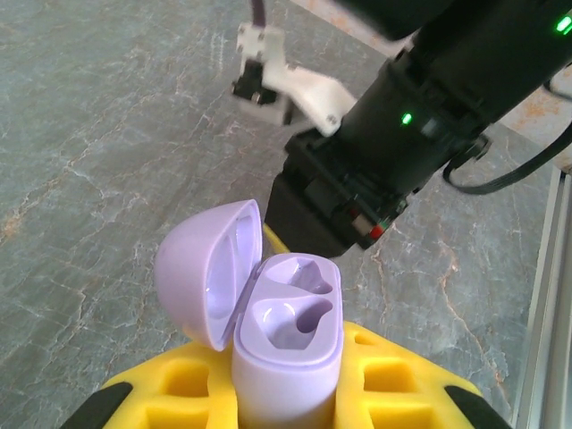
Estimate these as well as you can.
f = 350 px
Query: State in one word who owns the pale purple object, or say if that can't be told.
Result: unknown
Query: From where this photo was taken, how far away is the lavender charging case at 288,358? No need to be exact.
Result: about 6 cm
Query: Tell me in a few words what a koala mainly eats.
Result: eucalyptus leaves
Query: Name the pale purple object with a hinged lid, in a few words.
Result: an earbud charging case
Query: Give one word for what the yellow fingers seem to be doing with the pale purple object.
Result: holding
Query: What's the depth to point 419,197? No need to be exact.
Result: about 37 cm
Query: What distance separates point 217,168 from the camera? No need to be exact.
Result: about 32 cm
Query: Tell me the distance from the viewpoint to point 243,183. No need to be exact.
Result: about 32 cm
